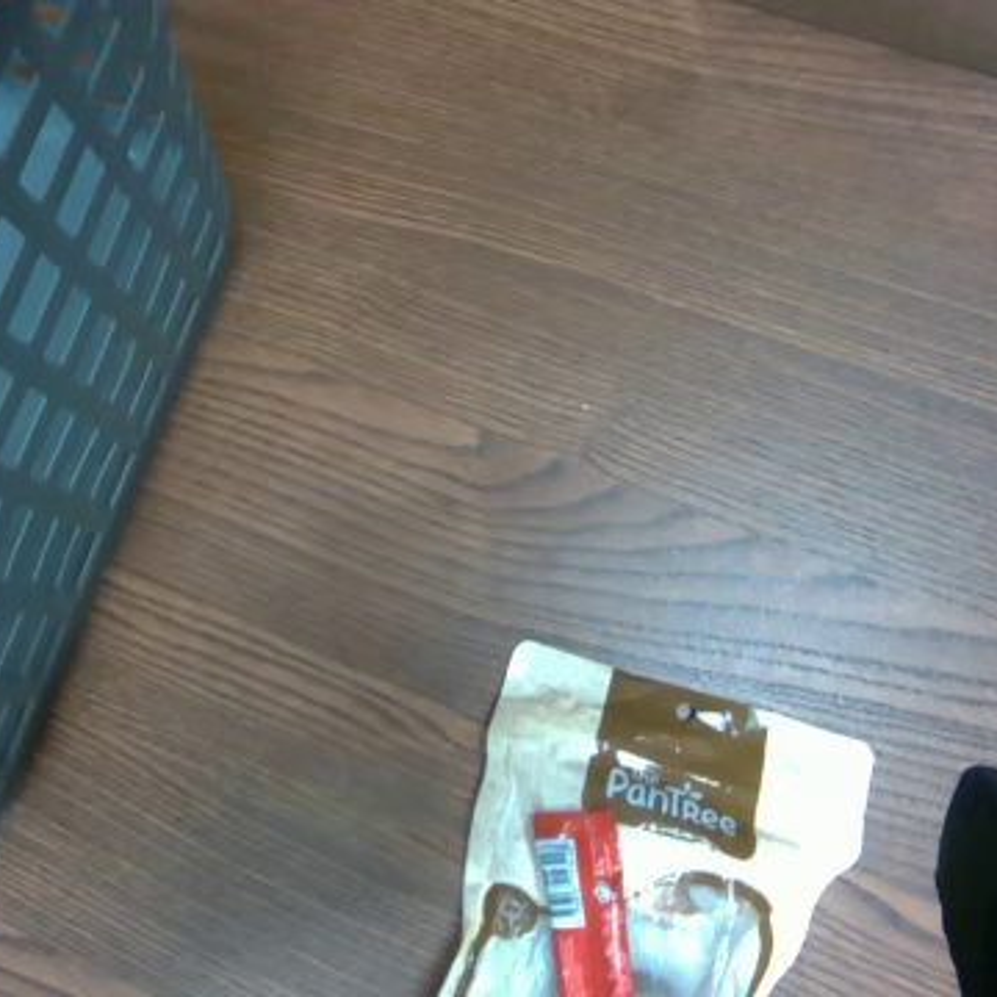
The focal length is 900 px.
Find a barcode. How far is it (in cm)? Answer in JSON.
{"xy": [560, 870], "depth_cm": 35.6}
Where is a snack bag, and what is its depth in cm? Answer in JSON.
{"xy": [671, 801], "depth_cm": 36.3}
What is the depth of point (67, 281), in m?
0.29
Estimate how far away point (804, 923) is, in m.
0.36
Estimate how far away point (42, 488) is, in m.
0.31
